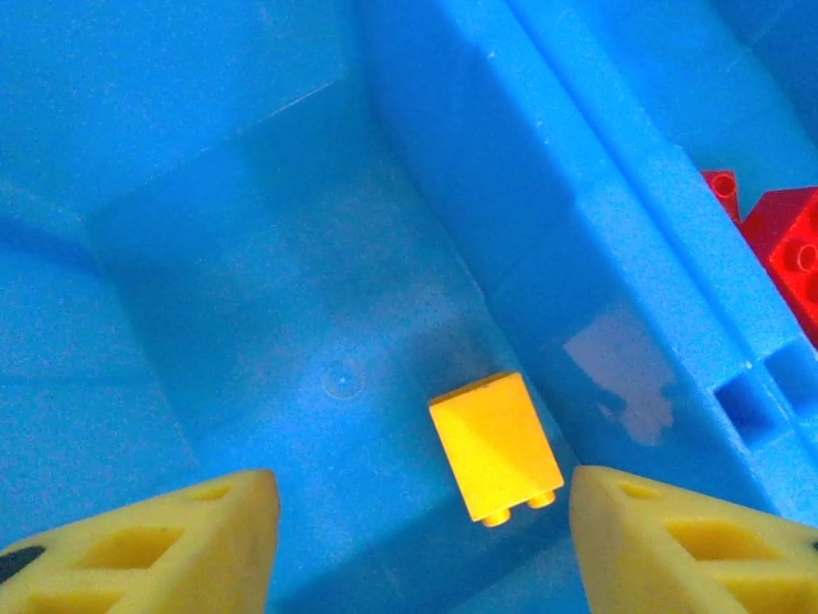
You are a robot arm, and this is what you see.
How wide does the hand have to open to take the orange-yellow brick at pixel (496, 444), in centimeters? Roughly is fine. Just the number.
3
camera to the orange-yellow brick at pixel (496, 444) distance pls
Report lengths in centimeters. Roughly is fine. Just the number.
16
